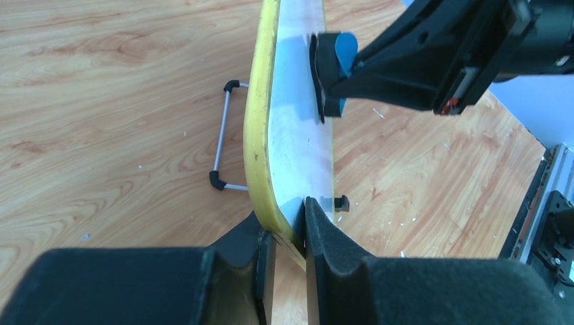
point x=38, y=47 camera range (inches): 12.3
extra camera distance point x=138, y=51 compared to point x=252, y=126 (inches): 10.8
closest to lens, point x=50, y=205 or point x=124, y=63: point x=50, y=205
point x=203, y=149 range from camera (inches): 13.3
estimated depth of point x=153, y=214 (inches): 11.3
